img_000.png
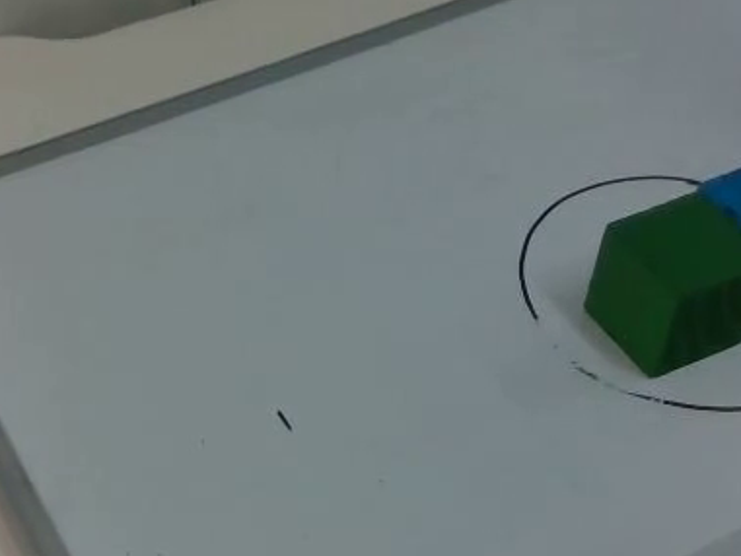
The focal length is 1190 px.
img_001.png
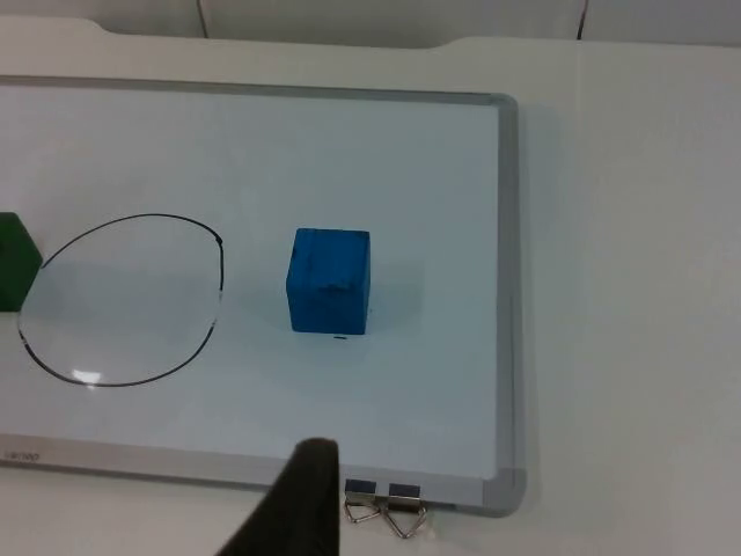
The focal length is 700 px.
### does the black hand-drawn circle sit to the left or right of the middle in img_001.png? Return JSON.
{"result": "left"}

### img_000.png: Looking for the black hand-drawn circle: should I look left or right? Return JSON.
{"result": "right"}

